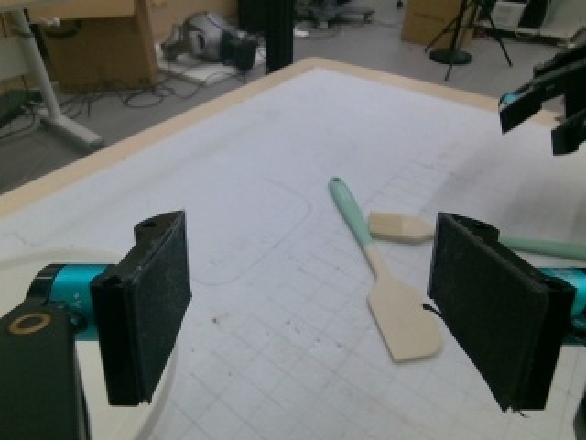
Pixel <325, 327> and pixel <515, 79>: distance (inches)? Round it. 107 in
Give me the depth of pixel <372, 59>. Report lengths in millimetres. 2747 mm
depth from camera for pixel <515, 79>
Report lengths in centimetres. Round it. 247 cm
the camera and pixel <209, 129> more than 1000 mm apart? No
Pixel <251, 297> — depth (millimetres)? 299 mm
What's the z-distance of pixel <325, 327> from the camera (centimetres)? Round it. 28 cm
